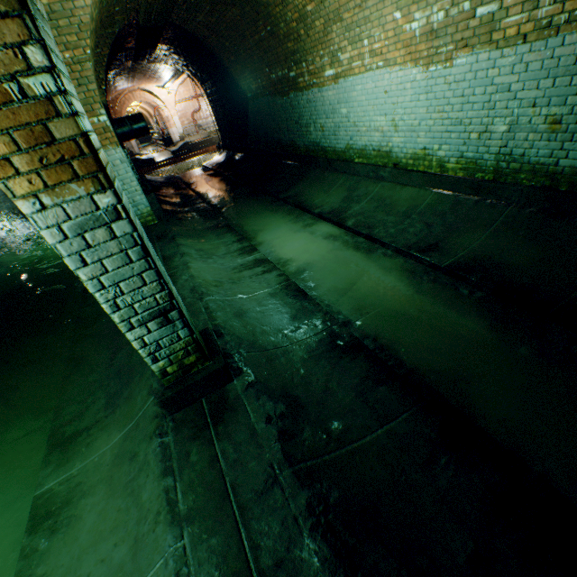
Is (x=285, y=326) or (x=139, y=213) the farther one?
(x=139, y=213)

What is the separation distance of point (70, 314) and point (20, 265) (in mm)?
4565

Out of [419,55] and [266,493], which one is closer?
[266,493]

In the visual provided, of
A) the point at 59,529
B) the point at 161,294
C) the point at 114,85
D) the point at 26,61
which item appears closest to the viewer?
the point at 26,61

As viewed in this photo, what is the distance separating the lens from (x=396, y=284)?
13.0 feet

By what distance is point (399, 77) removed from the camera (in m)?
4.80

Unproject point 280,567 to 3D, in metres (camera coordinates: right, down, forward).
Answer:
(-0.04, 1.49, 1.54)

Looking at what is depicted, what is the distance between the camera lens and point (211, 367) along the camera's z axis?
251cm

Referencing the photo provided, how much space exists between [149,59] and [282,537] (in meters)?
17.1

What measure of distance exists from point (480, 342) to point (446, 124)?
349cm

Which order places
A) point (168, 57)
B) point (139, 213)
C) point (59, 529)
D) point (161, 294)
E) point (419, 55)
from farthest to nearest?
point (168, 57) > point (139, 213) > point (419, 55) > point (59, 529) > point (161, 294)

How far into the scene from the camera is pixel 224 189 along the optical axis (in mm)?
10422

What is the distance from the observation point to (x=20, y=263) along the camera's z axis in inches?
326

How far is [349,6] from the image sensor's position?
490 cm

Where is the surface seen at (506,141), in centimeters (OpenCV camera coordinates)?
(292, -198, 387)

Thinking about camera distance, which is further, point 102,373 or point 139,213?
point 139,213

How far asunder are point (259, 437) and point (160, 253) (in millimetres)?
4446

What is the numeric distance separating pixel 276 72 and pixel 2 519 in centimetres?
986

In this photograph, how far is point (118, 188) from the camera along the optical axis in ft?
5.98

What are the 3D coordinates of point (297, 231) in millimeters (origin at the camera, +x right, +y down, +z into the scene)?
(182, -1214, 6117)

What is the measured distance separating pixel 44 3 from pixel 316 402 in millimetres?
6347

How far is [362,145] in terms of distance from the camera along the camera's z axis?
6.30 metres

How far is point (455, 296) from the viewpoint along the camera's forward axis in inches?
139
